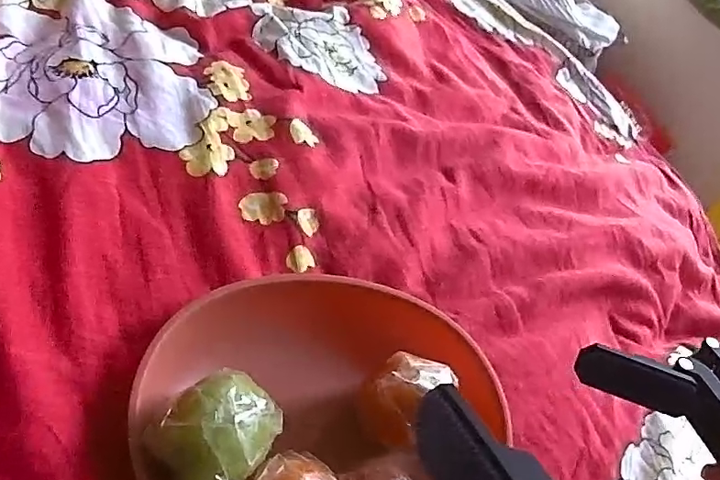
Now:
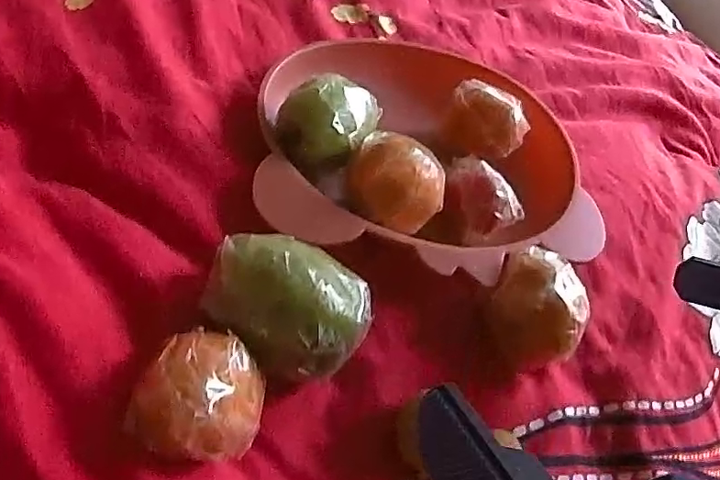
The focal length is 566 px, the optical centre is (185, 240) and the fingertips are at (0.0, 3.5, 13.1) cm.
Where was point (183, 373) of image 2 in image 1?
out of view
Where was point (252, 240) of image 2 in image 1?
out of view
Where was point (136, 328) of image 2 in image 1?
out of view
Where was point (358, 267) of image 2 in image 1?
out of view
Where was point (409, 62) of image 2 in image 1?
[328, 303]
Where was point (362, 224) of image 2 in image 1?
out of view
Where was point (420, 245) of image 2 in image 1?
out of view
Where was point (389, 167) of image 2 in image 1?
out of view
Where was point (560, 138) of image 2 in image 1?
[494, 391]
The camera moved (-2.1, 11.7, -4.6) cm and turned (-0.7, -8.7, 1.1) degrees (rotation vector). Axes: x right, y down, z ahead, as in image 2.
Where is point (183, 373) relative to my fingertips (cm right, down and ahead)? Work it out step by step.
Match in image 1: out of view, so can't triangulate
Estimated depth ≈ 15.0 cm
Right of the camera = (x − centre x) × depth ÷ focal length = (183 − 185) × 15.0 ÷ 566 = -0.1 cm
Down from the camera = (y − centre y) × depth ÷ focal length = (373 − 240) × 15.0 ÷ 566 = 3.5 cm
From the fingertips = (right, down, depth) − fingertips = (-0.1, 3.5, 15.0) − (0.0, 3.5, 13.1) = (-0.1, 0.0, 1.9) cm
Between the fingers? no
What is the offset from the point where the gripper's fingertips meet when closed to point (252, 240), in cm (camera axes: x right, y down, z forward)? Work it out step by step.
Match in image 1: out of view, so can't triangulate
Estimated depth ≈ 18.0 cm
Right of the camera = (x − centre x) × depth ÷ focal length = (252 − 185) × 18.0 ÷ 566 = 2.1 cm
Down from the camera = (y − centre y) × depth ÷ focal length = (240 − 240) × 18.0 ÷ 566 = 0.0 cm
From the fingertips = (right, down, depth) − fingertips = (2.1, 0.0, 18.0) − (0.0, 3.5, 13.1) = (2.1, -3.5, 4.9) cm
Between the fingers? no
